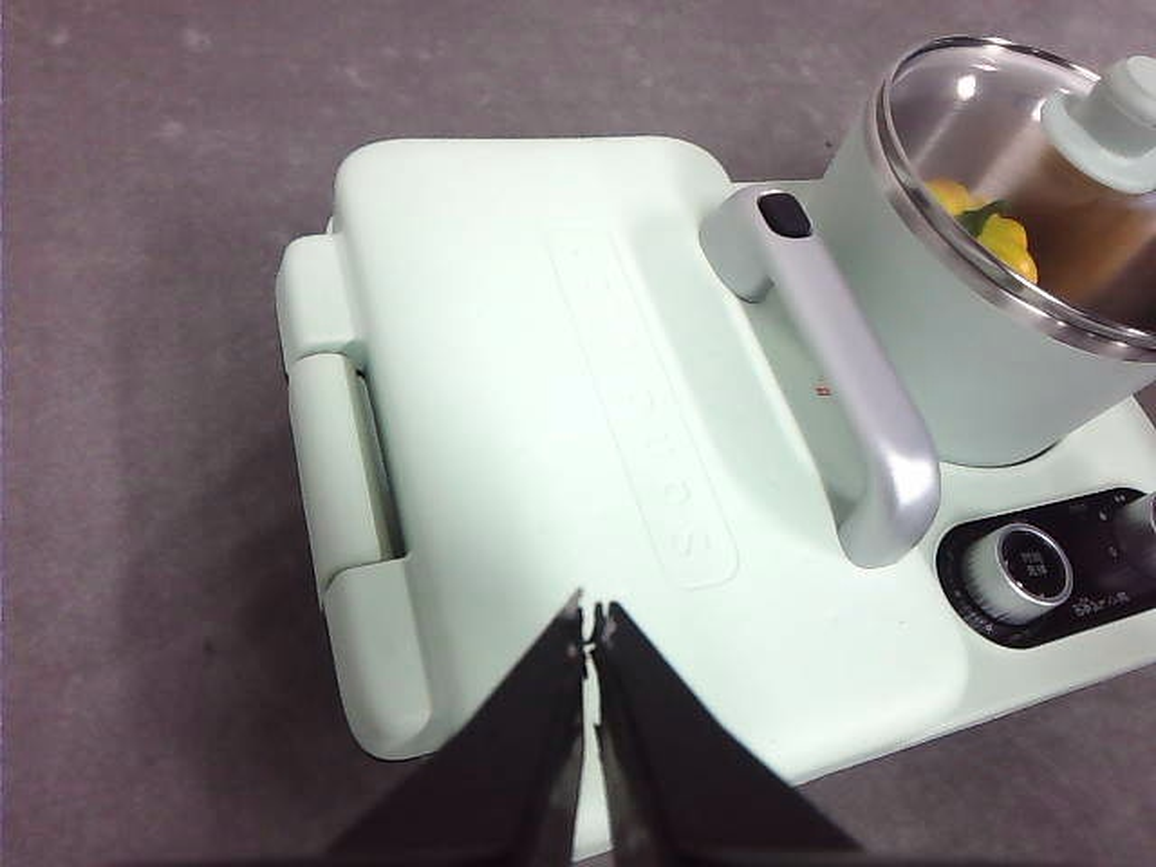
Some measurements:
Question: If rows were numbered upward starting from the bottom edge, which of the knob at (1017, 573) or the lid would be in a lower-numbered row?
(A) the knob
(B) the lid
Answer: (A)

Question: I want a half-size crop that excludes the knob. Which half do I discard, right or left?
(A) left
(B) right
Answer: (B)

